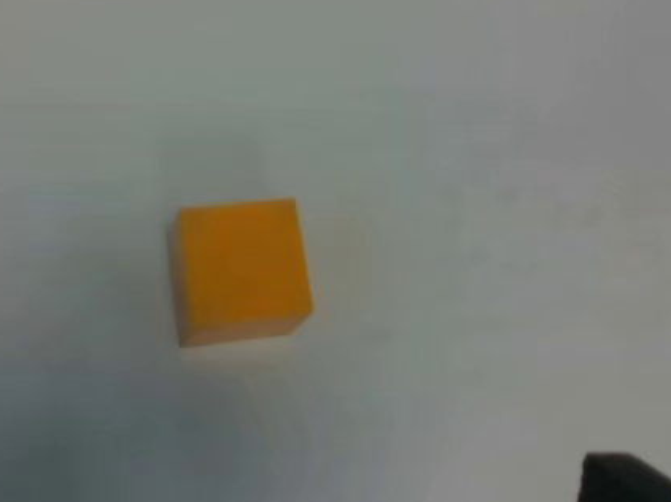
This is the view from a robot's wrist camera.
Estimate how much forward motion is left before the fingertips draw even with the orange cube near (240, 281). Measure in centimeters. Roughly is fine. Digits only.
18
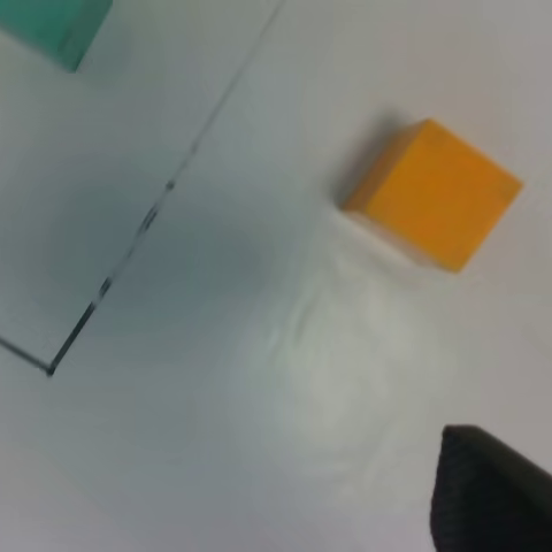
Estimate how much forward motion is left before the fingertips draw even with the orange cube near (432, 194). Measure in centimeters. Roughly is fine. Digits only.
14
